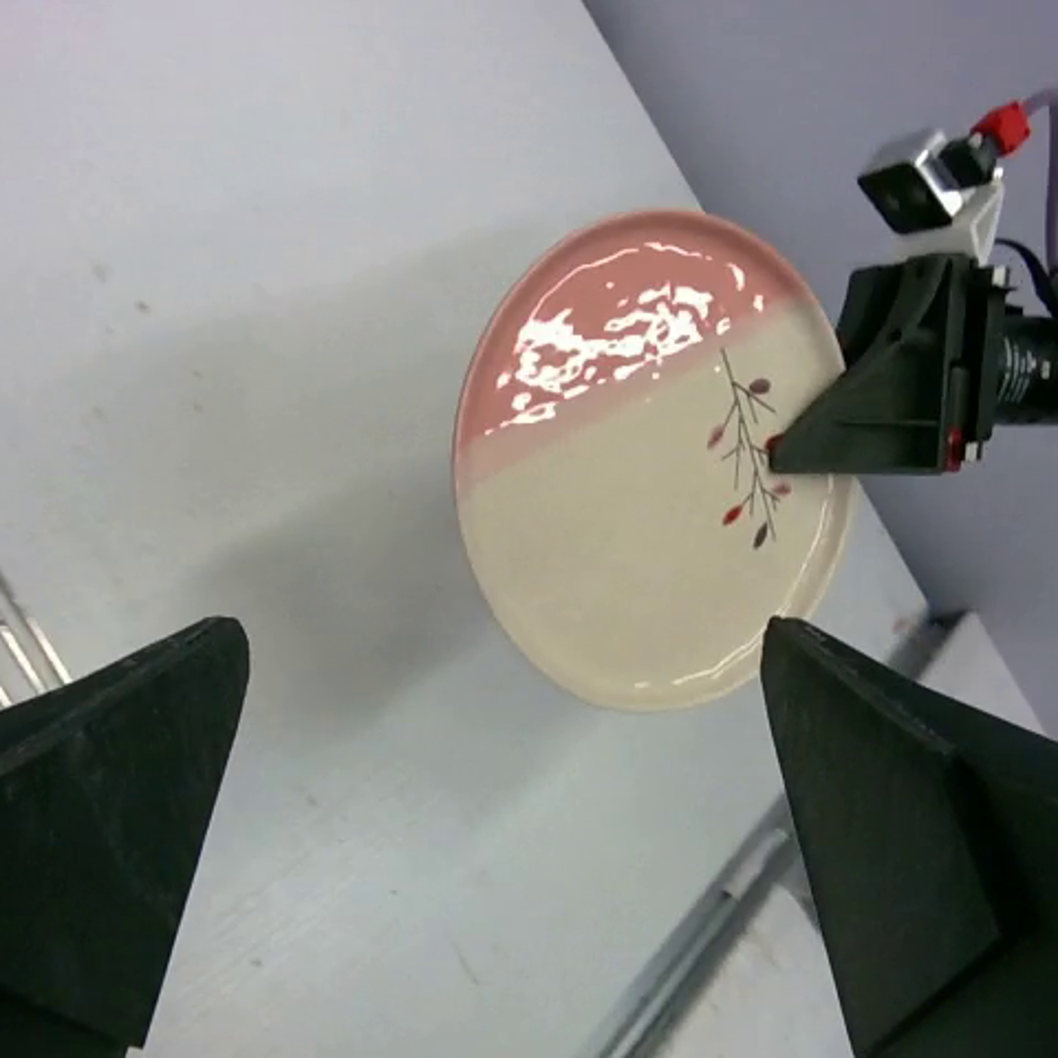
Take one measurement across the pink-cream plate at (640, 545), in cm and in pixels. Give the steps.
Physical span ≈ 19.6 cm
Edge pixels: (626, 215), (677, 706)
Apparent span = √((677 - 626)² + (706 - 215)²) = 494 px
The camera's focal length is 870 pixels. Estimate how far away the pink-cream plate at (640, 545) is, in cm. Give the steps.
Depth = focal length × physical span / apparent span = 870 × 19.6 / 494 = 34.5 cm
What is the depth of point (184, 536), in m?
0.446
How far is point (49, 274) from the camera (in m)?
0.445
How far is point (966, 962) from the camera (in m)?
0.080
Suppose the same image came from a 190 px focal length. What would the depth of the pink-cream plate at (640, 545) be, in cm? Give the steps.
Depth = focal length × physical span / apparent span = 190 × 19.6 / 494 = 7.5 cm
